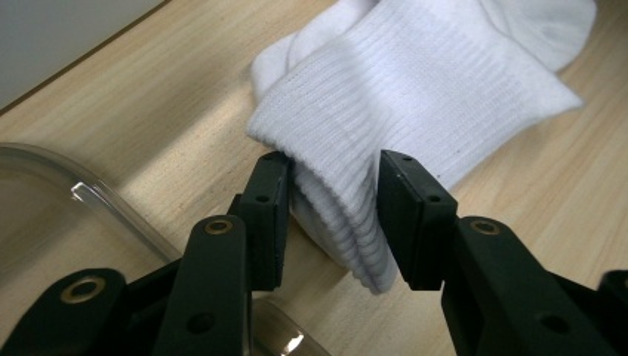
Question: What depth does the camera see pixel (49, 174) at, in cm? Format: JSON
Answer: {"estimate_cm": 10.1}

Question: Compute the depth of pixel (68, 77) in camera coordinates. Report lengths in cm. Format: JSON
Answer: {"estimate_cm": 11.1}

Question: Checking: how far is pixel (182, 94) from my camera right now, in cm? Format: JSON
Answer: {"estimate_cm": 11.9}

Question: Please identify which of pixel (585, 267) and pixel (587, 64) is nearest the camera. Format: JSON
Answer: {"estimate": "pixel (585, 267)"}

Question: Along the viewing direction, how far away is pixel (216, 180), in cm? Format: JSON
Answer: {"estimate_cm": 11.4}

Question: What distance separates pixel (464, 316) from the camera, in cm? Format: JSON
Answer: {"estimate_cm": 6.5}

